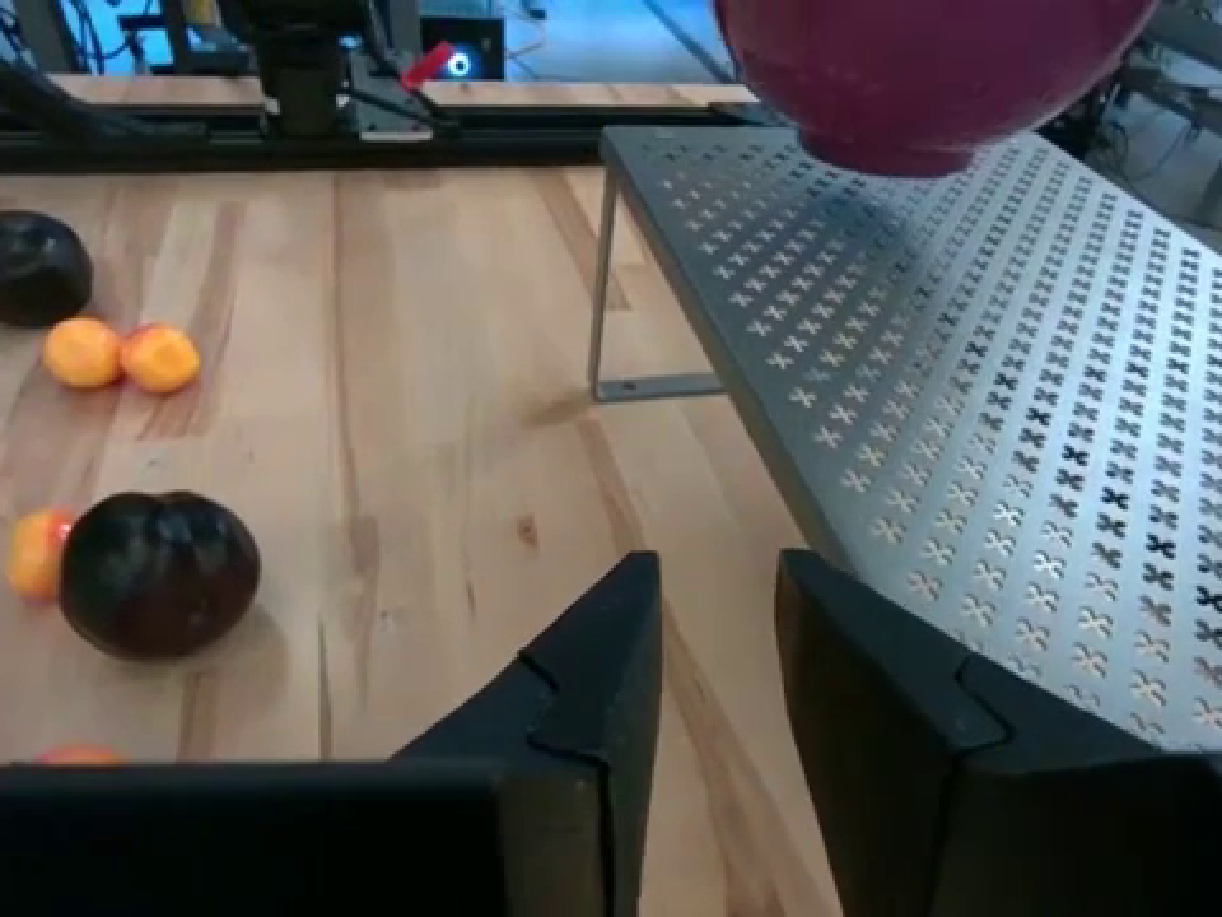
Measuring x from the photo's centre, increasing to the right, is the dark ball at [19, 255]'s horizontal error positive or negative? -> negative
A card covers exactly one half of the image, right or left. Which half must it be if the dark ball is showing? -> right
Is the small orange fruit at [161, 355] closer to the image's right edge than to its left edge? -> no
